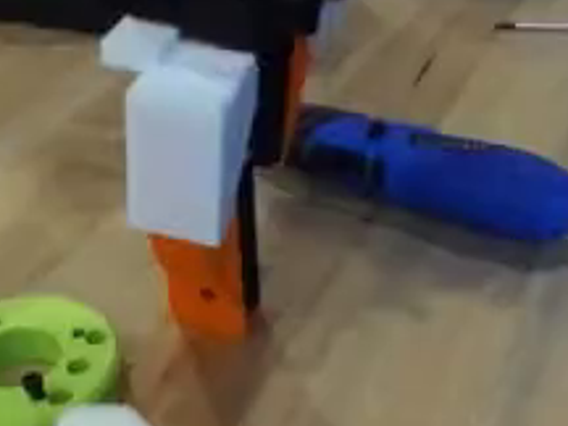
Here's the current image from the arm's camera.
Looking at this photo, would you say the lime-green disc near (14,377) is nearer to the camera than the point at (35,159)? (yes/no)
yes
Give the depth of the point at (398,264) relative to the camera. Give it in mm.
Somewhere near 490mm.
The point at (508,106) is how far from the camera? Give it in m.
0.637m.
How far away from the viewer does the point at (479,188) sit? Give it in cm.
The camera is 48.7cm from the point at (479,188).
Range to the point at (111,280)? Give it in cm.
48.4cm from the camera.
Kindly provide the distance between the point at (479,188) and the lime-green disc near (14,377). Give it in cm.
Around 24.4cm, point to point.
